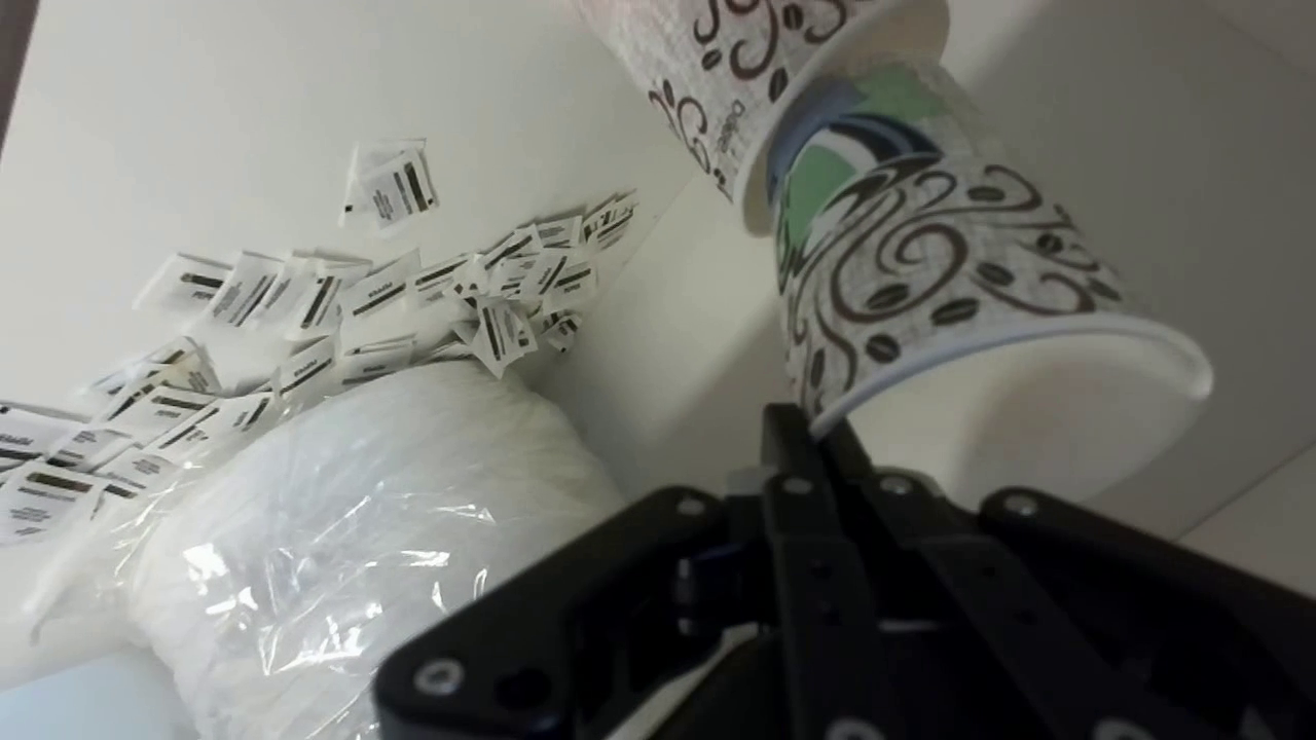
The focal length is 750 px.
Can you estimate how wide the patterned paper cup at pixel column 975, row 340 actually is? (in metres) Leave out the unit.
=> 0.068
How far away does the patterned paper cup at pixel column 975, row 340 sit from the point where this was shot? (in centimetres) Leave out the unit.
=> 12.9
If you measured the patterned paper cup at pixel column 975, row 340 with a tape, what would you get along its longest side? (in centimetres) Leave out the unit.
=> 11.7
